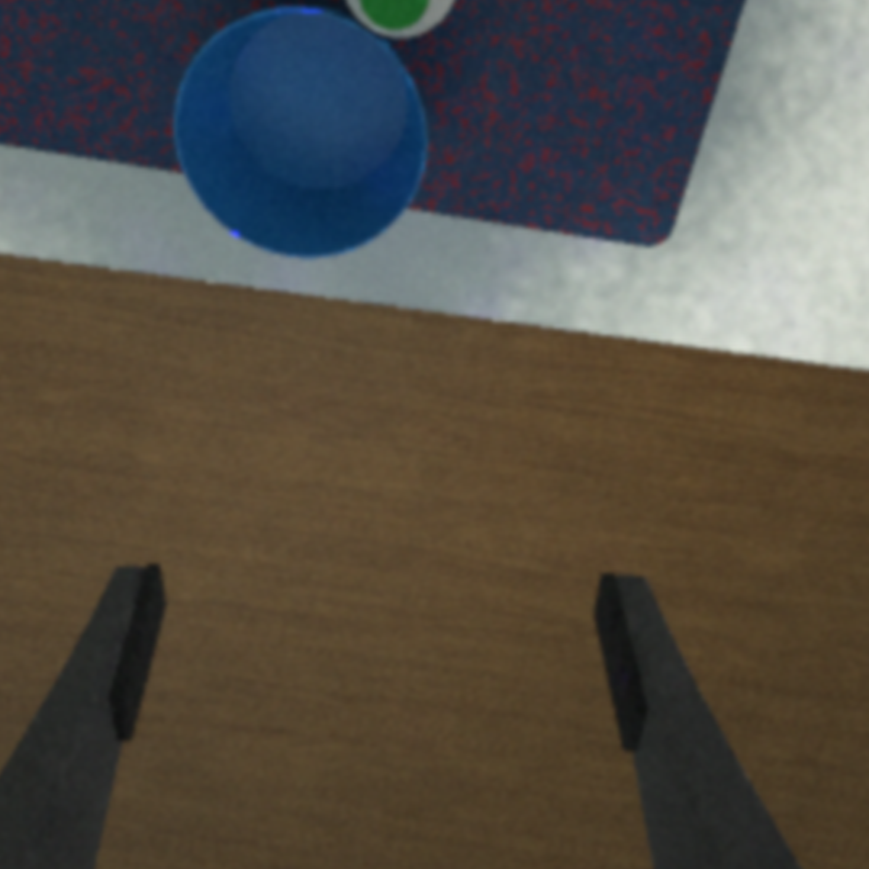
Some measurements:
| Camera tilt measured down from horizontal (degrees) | 56 |
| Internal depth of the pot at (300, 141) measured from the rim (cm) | 7.1 |
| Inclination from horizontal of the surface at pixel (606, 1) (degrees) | 0 |
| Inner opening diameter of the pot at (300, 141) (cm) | 12.8 |
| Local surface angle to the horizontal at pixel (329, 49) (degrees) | 0 |
